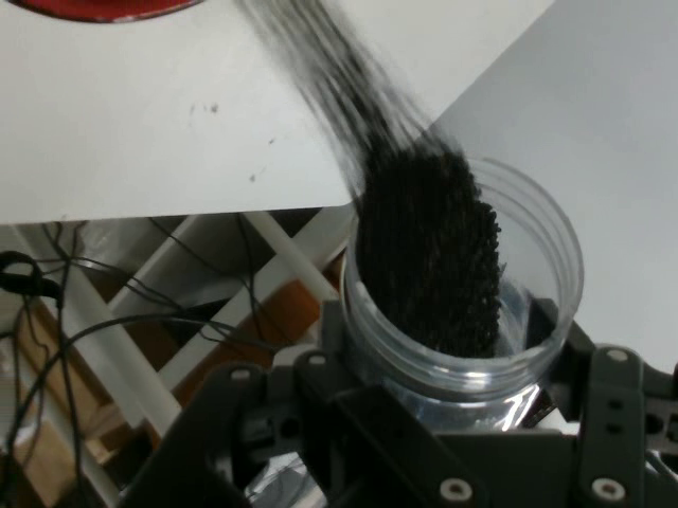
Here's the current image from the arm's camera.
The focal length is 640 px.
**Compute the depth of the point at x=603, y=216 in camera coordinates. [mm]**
917 millimeters

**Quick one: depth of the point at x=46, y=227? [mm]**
748 millimeters

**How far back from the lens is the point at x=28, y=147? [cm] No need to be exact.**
33 centimeters

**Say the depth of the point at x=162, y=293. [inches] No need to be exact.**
59 inches

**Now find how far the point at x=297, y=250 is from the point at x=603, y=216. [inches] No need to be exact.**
21 inches

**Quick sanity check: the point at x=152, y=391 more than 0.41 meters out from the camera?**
yes

